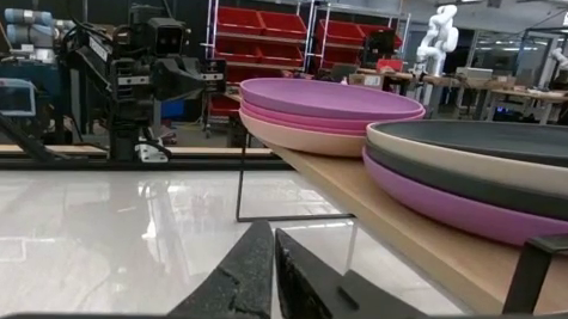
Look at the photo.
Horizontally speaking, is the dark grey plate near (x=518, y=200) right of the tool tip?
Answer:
Yes.
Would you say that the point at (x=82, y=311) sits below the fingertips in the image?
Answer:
Yes.
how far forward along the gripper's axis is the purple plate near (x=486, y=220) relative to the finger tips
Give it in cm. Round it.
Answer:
Around 7 centimeters forward.
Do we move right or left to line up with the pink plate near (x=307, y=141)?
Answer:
The answer is right.
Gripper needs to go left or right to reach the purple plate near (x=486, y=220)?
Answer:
Looks like right.
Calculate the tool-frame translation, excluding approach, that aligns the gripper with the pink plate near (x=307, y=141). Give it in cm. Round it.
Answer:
The alignment correction needed for the pink plate near (x=307, y=141) in gripper coordinates is 6 centimeters right and 4 centimeters down.
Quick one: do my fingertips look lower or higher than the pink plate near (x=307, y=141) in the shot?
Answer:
In the shot, the fingertips appear lower than the pink plate near (x=307, y=141).
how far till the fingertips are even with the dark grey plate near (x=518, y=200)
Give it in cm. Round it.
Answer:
Around 6 centimeters forward.
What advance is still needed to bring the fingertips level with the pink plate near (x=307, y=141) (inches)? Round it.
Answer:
It's 9 inches.
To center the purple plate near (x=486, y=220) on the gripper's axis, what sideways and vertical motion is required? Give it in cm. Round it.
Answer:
It's 12 centimeters right and 3 centimeters down in the gripper's frame.
